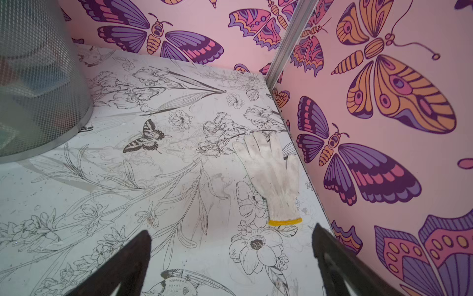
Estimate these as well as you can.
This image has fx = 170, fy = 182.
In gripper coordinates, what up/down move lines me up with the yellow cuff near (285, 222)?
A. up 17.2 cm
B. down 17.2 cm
B
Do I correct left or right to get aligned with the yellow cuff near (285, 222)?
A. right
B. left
A
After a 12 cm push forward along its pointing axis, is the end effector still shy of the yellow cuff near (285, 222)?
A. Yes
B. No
A
